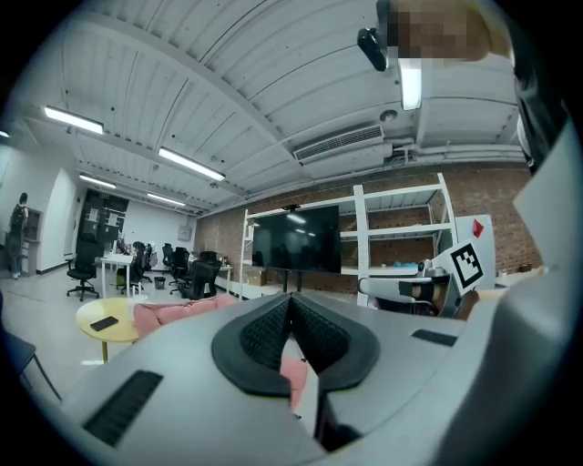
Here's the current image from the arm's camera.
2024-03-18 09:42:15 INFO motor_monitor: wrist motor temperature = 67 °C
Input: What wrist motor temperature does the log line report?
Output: The log line reports a wrist motor temperature of 67 °C.
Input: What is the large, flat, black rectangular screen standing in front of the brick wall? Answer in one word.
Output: Television
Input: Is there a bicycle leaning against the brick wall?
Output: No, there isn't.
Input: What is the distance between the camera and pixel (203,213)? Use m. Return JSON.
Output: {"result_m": 4.87}
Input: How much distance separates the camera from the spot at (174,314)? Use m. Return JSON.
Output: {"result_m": 0.51}
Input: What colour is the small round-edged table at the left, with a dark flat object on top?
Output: Yellow
